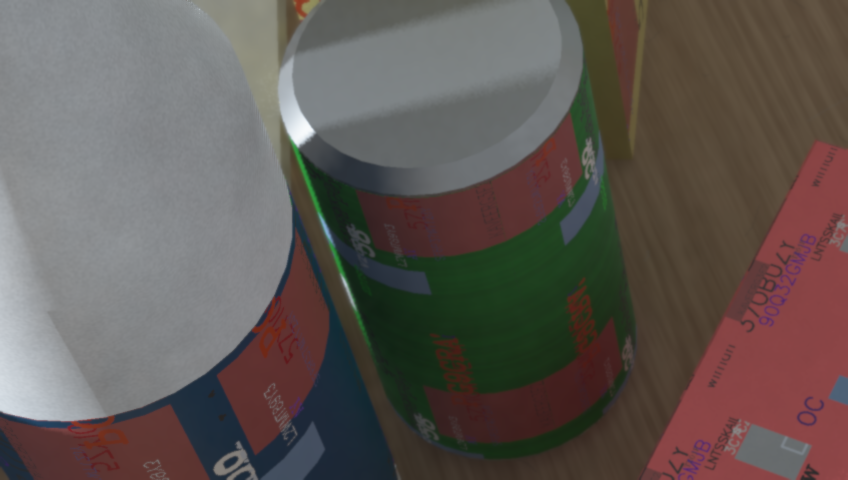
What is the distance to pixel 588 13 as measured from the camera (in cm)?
57.3

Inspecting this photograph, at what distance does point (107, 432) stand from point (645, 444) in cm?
18.3

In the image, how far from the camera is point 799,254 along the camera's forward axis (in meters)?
0.506

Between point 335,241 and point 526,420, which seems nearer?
point 335,241

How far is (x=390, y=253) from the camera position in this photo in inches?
19.83

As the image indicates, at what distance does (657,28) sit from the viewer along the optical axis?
2.121 feet

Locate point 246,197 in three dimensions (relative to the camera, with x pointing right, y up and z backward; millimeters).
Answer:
(-31, 8, -415)

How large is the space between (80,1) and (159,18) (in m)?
0.022

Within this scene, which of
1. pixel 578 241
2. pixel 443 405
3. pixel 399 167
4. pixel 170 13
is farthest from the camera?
pixel 443 405

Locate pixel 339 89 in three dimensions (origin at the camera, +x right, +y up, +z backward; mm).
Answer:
(-18, 32, -496)

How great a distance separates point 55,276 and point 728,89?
0.921ft

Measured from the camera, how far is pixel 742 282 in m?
0.505

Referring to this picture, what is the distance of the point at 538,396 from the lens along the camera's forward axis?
552mm

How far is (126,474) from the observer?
1.456 feet

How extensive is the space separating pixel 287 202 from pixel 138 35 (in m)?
0.061

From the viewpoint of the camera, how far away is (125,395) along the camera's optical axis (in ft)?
1.384

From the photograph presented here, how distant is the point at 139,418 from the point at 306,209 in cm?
20.9

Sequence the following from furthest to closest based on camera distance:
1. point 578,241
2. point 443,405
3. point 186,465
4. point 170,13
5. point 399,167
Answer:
point 443,405 → point 578,241 → point 399,167 → point 186,465 → point 170,13

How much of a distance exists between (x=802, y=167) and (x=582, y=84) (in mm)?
59

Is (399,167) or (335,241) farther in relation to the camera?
(335,241)

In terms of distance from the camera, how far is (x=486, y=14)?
0.500 metres

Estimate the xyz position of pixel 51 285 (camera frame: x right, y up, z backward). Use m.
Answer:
(-0.063, -0.008, -0.394)

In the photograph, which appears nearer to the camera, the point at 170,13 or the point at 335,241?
the point at 170,13
